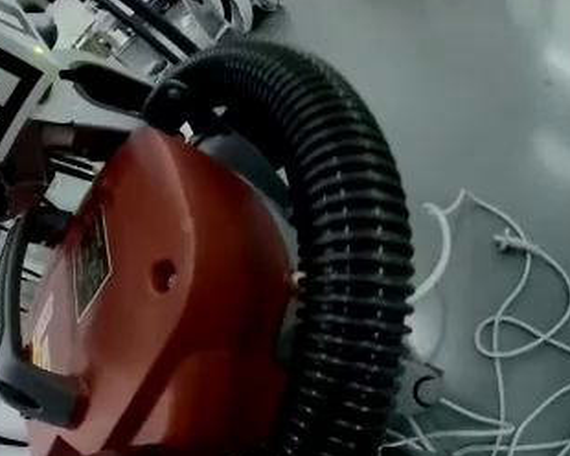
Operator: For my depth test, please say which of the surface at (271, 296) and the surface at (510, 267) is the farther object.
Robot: the surface at (510, 267)
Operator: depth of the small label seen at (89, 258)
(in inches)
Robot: approx. 5.3 in
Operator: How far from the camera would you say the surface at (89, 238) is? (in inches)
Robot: approx. 5.7 in
